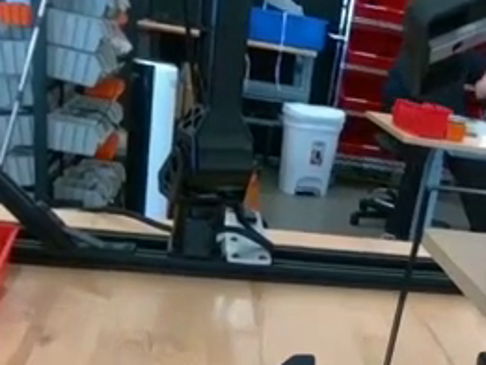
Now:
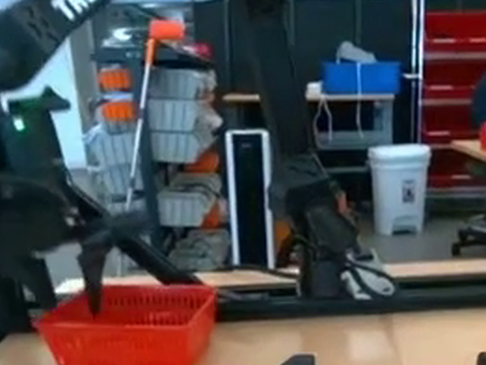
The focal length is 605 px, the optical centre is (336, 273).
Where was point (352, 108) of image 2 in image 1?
[273, 59]
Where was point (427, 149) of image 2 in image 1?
[342, 114]
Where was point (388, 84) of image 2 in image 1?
[312, 41]
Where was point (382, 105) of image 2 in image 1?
[303, 61]
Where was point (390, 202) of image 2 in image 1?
[297, 161]
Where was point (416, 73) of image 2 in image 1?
[342, 35]
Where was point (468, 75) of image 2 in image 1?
[392, 46]
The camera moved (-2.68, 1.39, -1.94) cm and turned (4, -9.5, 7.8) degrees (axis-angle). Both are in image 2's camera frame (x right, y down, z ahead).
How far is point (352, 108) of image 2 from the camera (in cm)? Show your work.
In image 1: (273, 59)
Lens distortion: small
Without the rotation = (273, 59) rotated by (-4, 9.5, -7.8) degrees = (349, 110)
Shift in x = 349 - 352 = -3 px, too small to triangulate
Estimated depth ~ 393.7 cm
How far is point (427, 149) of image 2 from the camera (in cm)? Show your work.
In image 1: (342, 114)
Lens distortion: small
Without the rotation = (342, 114) rotated by (-4, 9.5, -7.8) degrees = (423, 151)
Shift in x = 423 - 427 = -4 px, too small to triangulate
Estimated depth ~ 361.6 cm
